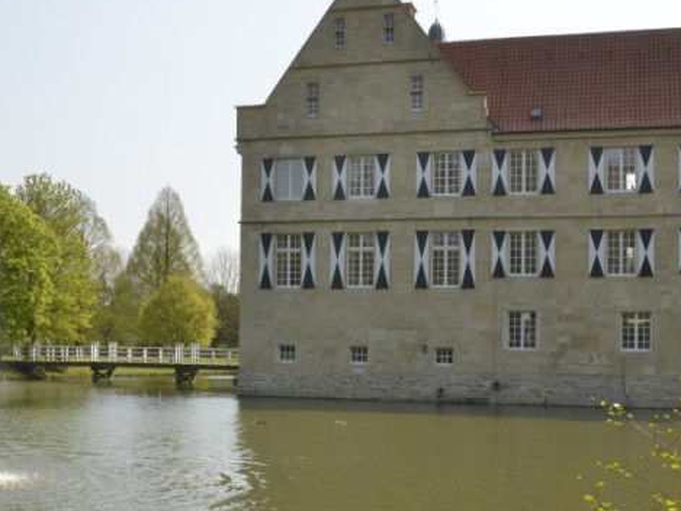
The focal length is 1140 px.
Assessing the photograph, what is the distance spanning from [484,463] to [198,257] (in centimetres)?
4688

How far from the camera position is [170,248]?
6398 cm

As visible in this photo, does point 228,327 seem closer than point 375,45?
No

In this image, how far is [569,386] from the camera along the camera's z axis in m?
35.2

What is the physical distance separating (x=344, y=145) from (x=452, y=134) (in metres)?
3.49

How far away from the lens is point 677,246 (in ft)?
114

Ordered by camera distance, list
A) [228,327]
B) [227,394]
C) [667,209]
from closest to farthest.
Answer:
[667,209] → [227,394] → [228,327]

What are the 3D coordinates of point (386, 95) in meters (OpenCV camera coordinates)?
(1.46, -5.13, 36.97)

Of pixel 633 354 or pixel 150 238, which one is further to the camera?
pixel 150 238

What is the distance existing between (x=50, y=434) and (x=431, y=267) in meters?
16.0

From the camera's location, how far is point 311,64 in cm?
3769

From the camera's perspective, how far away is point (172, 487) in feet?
53.7

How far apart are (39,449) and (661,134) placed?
22.2 metres

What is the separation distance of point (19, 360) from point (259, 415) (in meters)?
23.8

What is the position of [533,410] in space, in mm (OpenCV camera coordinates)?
(5695, 4591, 34009)

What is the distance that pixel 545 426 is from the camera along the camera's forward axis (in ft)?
93.0

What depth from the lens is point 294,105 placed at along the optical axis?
37768 millimetres

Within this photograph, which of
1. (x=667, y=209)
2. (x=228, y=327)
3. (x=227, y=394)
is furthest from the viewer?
(x=228, y=327)

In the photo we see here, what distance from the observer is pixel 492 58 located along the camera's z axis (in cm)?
3901

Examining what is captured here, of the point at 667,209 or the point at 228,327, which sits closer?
the point at 667,209

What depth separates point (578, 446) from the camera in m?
23.2

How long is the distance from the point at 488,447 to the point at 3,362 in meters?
33.2

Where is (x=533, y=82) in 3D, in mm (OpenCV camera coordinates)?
(6194, -5577, 37605)
